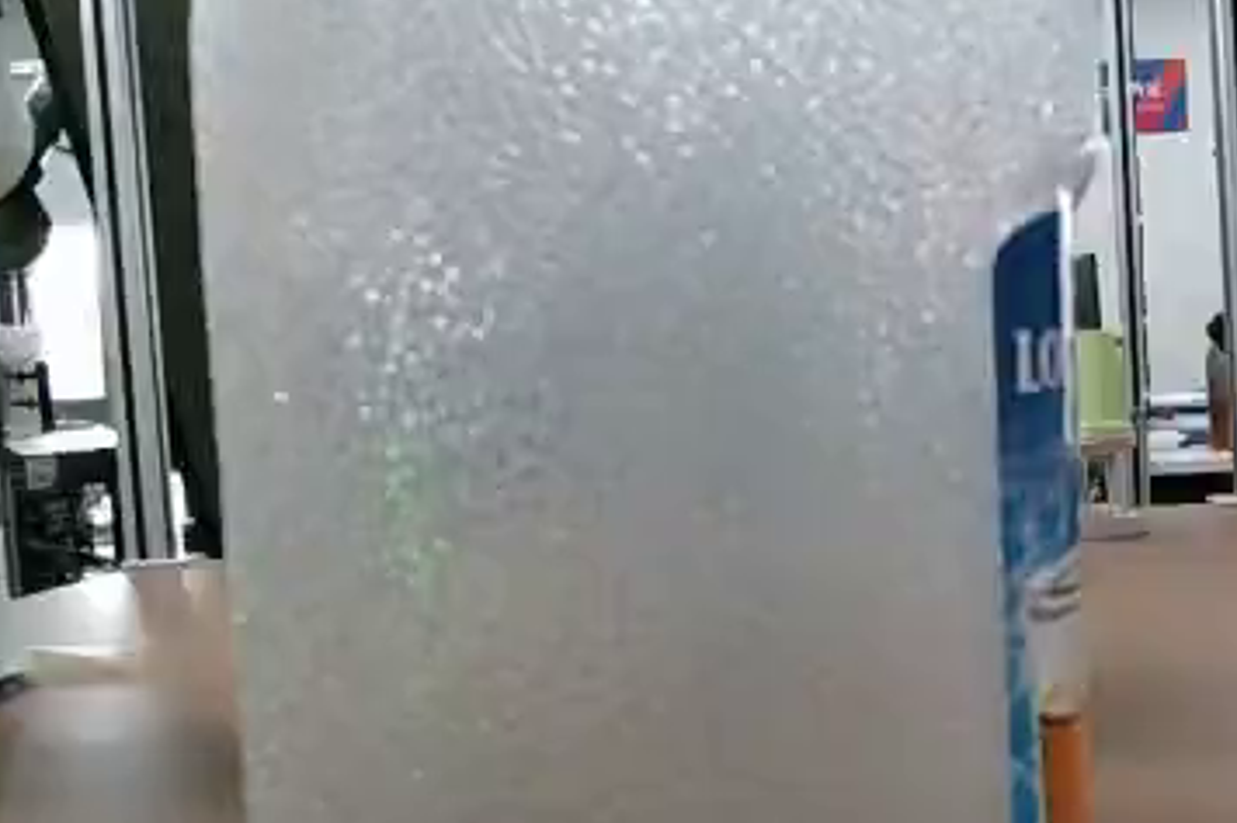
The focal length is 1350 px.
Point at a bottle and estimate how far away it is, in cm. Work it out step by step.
Position in the image: (644, 8)
Endpoints: (227, 434), (995, 434)
Size in pixels = 995 − 227 = 768 px
Physical size ≈ 6.3 cm
Depth = focal length × physical size / size in pixels = 1350 × 6.3 / 768 = 11.1 cm
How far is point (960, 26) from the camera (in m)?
0.11
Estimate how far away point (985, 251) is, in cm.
10.9
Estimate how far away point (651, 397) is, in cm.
10.4
